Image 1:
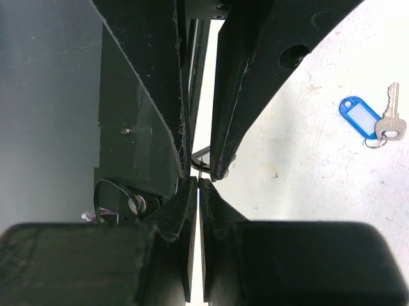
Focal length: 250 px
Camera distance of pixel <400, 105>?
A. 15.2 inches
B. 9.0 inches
B
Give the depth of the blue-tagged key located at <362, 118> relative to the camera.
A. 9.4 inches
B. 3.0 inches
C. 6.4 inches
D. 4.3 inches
A
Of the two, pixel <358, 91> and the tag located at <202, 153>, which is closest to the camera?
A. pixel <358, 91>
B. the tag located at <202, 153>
B
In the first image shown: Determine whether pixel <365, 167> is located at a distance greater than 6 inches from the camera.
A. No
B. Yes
B
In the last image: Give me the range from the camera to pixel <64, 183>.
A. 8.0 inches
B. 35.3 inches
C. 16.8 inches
C
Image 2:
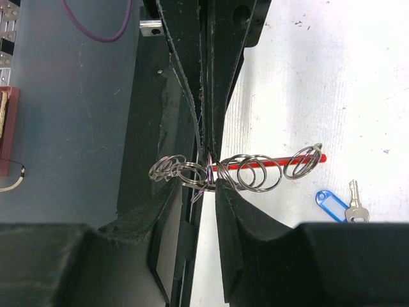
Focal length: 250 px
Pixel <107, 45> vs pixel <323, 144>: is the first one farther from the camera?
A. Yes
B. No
A
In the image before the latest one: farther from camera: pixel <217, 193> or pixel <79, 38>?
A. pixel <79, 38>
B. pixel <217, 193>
A
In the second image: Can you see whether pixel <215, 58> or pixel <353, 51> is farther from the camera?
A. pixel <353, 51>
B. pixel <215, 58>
A
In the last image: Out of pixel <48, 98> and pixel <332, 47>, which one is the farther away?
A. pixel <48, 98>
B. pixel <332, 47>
A
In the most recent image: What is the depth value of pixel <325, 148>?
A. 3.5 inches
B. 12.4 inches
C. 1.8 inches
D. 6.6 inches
B
